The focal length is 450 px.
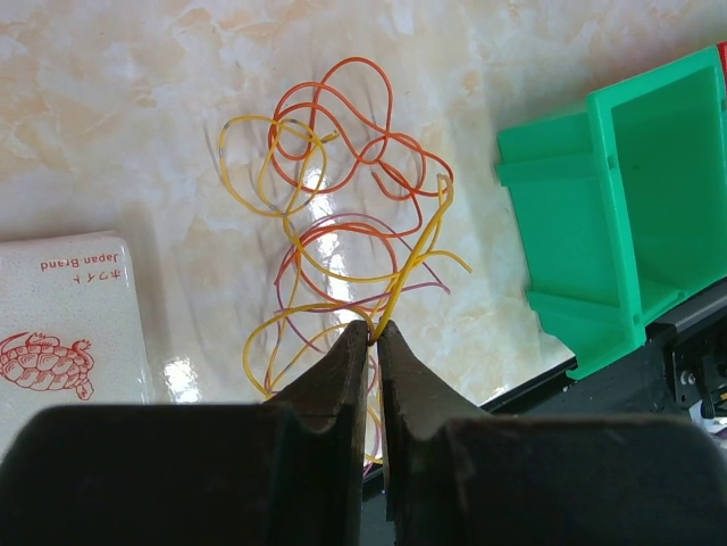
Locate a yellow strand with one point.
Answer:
[409, 267]

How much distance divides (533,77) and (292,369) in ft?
0.800

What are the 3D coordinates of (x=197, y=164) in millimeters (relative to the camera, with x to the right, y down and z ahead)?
(-80, -51, 205)

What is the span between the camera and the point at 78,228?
7.29 inches

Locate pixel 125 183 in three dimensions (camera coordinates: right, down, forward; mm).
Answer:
(-106, -39, 192)

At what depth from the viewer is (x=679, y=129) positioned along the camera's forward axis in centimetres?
28.3

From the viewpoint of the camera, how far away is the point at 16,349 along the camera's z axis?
15.5cm

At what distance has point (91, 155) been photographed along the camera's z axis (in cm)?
18.5

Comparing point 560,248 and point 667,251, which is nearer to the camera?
point 560,248

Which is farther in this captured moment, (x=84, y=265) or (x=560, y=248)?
(x=560, y=248)

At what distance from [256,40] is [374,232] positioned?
11.3 cm

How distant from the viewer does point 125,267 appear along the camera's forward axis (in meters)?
0.170

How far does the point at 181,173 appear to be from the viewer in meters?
0.202

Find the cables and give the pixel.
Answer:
[341, 226]

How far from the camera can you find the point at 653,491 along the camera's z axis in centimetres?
3.0

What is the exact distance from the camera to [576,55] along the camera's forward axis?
314mm

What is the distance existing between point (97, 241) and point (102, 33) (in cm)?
9.0

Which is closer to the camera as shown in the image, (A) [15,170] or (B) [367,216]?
(A) [15,170]

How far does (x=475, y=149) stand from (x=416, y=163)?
0.046 m
